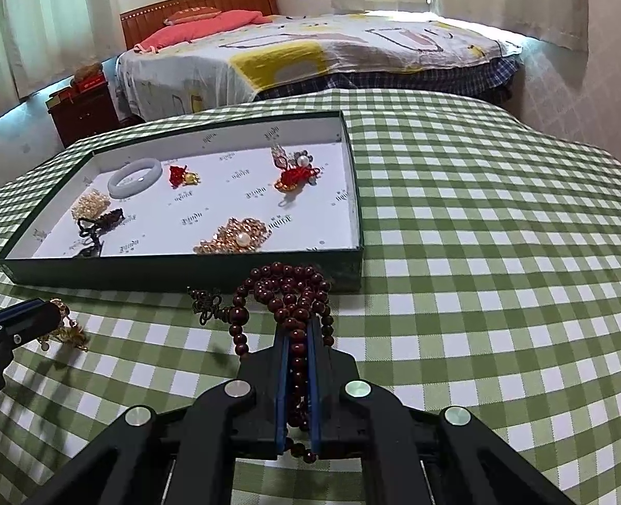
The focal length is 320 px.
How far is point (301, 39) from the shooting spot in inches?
27.02

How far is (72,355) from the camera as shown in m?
0.164

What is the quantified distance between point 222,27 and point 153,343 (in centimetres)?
225.9

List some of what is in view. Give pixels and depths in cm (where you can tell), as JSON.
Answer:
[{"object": "dark red bead strand", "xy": [296, 307]}, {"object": "brown knotted tassel", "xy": [208, 307], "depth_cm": 13.7}]

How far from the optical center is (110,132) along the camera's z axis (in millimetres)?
583

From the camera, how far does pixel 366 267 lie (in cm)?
20.4

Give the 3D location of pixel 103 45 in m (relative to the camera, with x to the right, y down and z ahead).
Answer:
(-1.512, -1.525, 1.601)

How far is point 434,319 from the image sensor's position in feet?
0.561

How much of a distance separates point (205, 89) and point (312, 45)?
0.272m

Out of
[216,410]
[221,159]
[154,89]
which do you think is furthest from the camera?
[154,89]

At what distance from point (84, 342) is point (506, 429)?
25.9 centimetres

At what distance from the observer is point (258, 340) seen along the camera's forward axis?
17.2 cm

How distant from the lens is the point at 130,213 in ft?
0.903

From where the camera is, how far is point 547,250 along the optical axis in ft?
0.651

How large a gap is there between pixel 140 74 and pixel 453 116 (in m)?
1.470

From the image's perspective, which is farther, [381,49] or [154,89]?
[154,89]

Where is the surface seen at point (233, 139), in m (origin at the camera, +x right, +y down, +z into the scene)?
(-0.086, -0.127, 0.338)

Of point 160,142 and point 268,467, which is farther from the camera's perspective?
point 160,142
